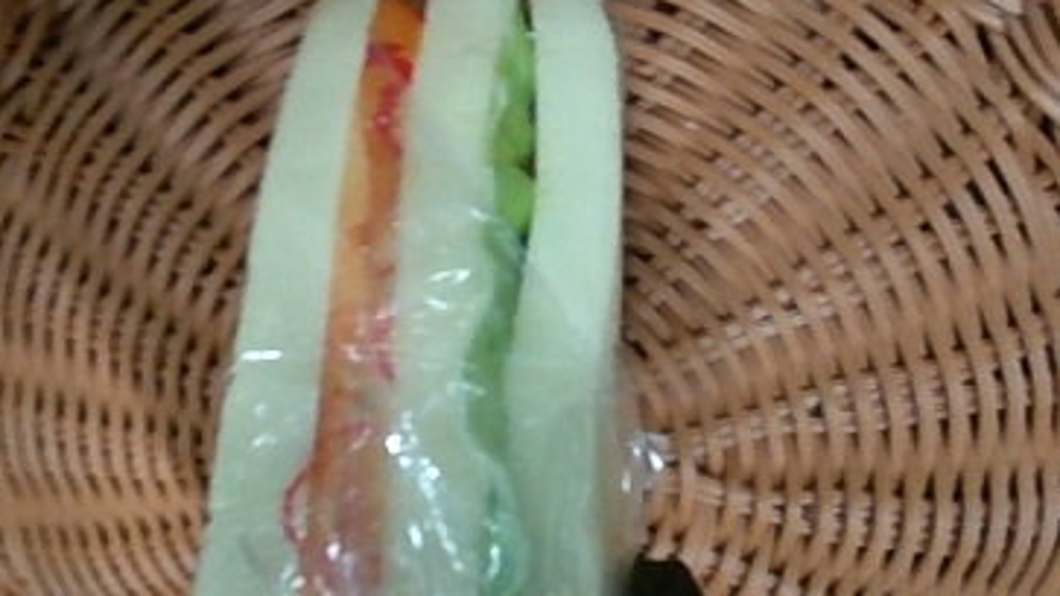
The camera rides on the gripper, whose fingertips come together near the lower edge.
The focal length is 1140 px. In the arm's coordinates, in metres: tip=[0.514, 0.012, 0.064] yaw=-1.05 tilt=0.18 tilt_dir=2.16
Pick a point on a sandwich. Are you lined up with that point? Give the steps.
Sandwich: at (433, 465)
Going straight down, the gripper lands at: (324, 576)
Error right in the picture ≈ 0.018 m
Error up in the picture ≈ 0.023 m
Picture right, in the arm's axes = (cos(yaw), sin(yaw)) = (cos(-1.05), sin(-1.05)) = (0.498, -0.867)
Picture up, in the arm's axes = (-sin(yaw), cos(yaw)) = (0.867, 0.498)
Move = error right × picture right + error up × picture up = 0.018 × (0.498, -0.867) + 0.023 × (0.867, 0.498) = (0.029, -0.004) m
Goal = tip + move = (0.514, 0.012) + (0.029, -0.004) = (0.543, 0.008) m
Length of the move = √(0.029² + (-0.004)²) = 0.029 m
Lined up (within 0.02 m)? 0.029 ≥ 0.02, so no
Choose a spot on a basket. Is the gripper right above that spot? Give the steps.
Basket: at (924, 229)
Going straight down, the gripper lands at: (324, 576)
Error right in the picture ≈ 0.094 m
Error up in the picture ≈ 0.042 m
Picture right, in the arm's axes = (cos(yaw), sin(yaw)) = (cos(-1.05), sin(-1.05)) = (0.498, -0.867)
Picture up, in the arm's axes = (-sin(yaw), cos(yaw)) = (0.867, 0.498)
Move = error right × picture right + error up × picture up = 0.094 × (0.498, -0.867) + 0.042 × (0.867, 0.498) = (0.083, -0.061) m
Goal = tip + move = (0.514, 0.012) + (0.083, -0.061) = (0.597, -0.049) m
Length of the move = √(0.083² + (-0.061)²) = 0.103 m
Lined up (within 0.02 m)? 0.103 ≥ 0.02, so no
